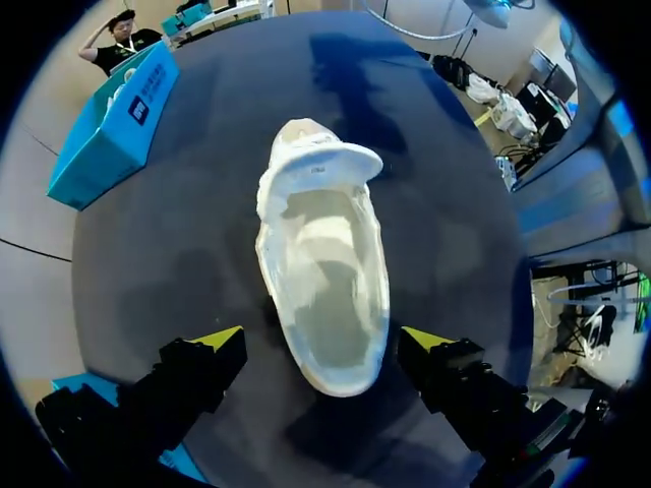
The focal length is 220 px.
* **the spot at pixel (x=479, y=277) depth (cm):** 24
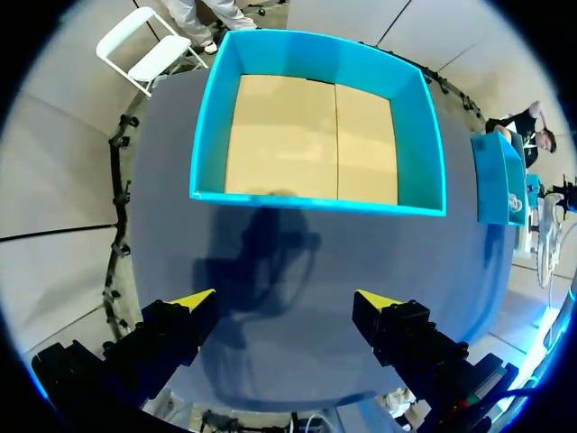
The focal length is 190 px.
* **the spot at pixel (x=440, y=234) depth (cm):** 38
